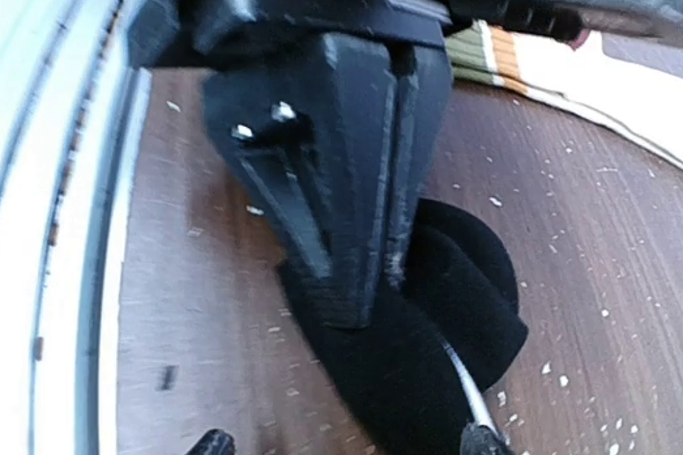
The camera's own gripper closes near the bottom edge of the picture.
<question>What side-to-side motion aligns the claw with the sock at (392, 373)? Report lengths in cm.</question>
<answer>1.2 centimeters right</answer>
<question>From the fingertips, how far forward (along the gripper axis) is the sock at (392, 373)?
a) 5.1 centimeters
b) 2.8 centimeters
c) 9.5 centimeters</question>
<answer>b) 2.8 centimeters</answer>
